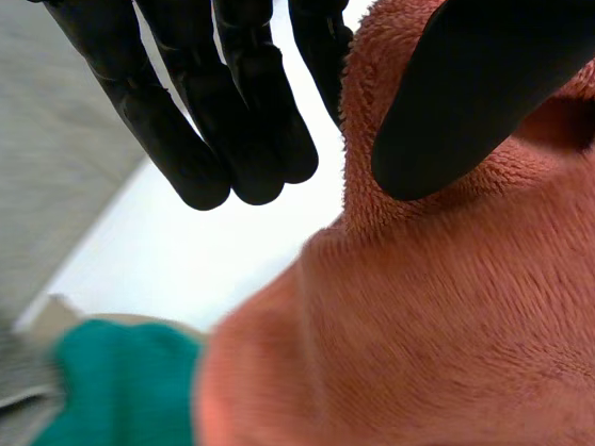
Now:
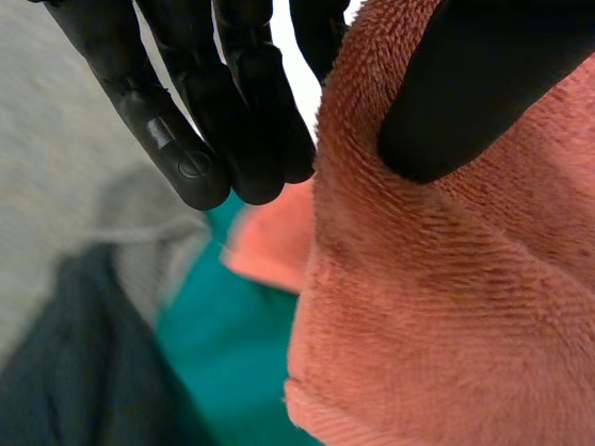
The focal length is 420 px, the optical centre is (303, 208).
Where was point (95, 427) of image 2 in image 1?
out of view
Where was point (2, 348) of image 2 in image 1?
out of view
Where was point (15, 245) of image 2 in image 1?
out of view
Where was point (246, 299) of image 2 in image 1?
out of view
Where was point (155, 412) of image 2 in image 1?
out of view
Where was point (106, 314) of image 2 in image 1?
out of view
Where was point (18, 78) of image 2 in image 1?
out of view
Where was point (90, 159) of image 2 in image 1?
out of view
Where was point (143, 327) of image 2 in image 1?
out of view
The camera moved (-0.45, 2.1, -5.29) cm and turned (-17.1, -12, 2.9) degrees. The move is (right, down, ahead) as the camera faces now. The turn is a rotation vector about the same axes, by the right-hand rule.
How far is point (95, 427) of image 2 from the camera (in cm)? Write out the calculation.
Same point in image 1: out of view, so can't triangulate
Depth by eye ≈ 24.4 cm
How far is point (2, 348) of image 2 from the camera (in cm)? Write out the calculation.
Same point in image 1: out of view, so can't triangulate
Depth by eye ≈ 57.9 cm
